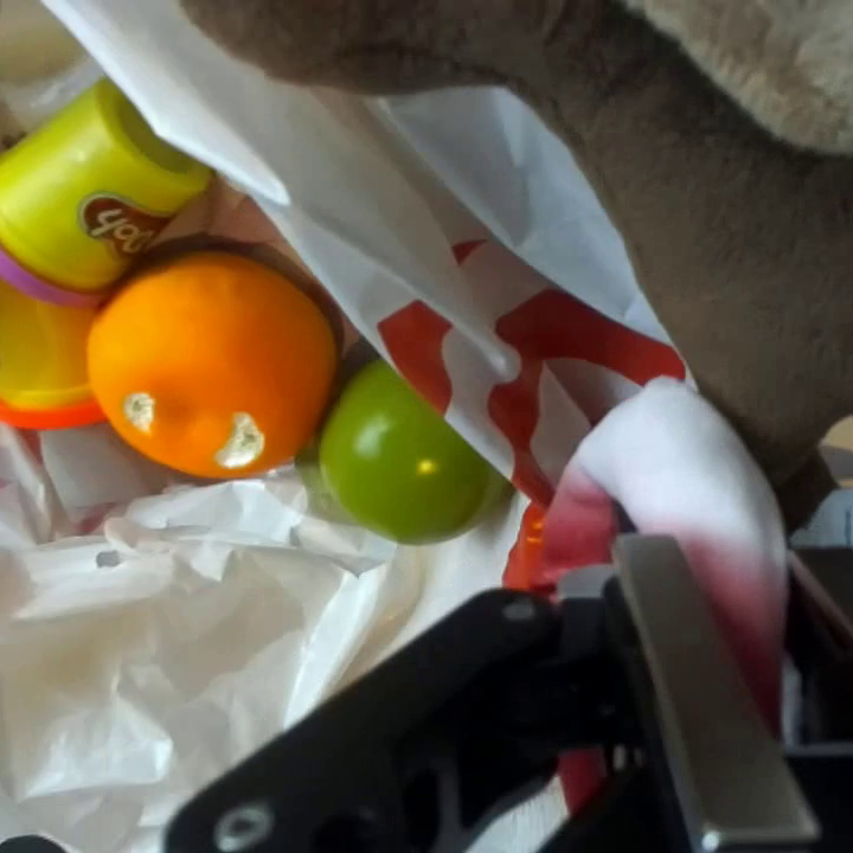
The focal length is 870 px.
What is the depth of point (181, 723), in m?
0.307
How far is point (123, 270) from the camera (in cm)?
25.9
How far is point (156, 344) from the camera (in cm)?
25.1
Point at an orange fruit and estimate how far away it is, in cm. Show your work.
Location: (211, 341)
Edges: (169, 466), (251, 259)
Size in the image = √((251 - 169)² + (466 - 259)²) = 223 px
Real size ≈ 7.0 cm
Distance = focal length · real size / size in the image = 870 · 7.0 / 223 = 27.3 cm
